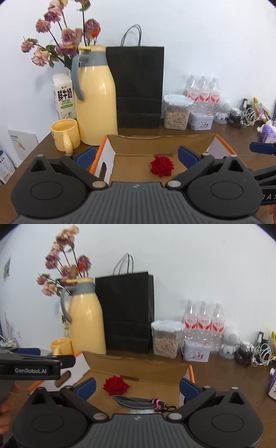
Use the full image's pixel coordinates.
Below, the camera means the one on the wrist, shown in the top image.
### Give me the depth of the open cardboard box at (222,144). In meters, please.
0.30 m

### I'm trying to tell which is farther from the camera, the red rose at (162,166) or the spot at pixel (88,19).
The spot at pixel (88,19)

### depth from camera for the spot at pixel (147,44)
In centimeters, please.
51 cm

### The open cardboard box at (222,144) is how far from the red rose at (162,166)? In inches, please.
7 in

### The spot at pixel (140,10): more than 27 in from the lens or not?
No

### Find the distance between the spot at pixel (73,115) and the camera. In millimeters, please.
474 mm

